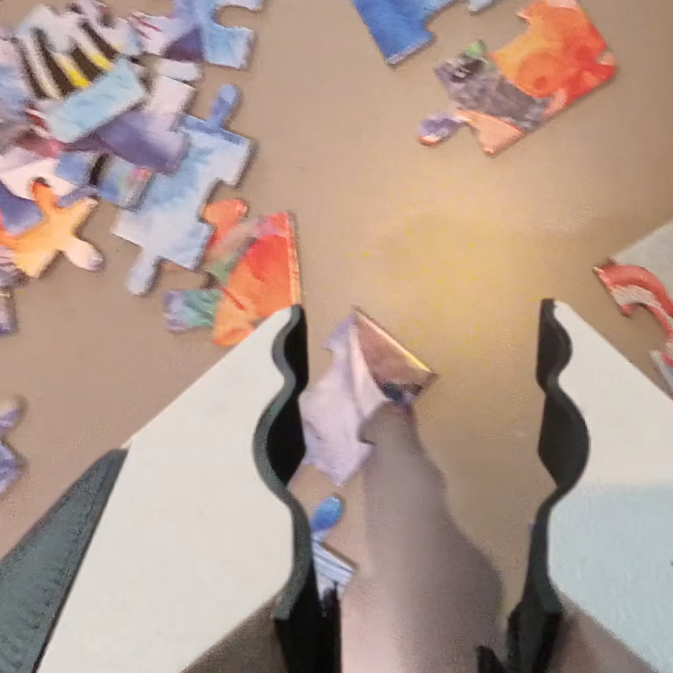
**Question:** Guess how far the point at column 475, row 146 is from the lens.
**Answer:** 19.7 centimetres.

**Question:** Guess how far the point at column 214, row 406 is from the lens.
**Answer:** 10.3 centimetres.

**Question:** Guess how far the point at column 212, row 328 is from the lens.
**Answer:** 21.6 centimetres.

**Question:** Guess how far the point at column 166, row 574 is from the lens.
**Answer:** 7.5 centimetres.

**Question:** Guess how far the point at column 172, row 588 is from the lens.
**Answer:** 7.3 centimetres.

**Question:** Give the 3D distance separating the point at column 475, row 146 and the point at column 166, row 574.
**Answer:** 16.2 centimetres.

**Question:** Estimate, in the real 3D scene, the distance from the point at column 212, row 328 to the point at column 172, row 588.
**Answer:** 14.7 centimetres.

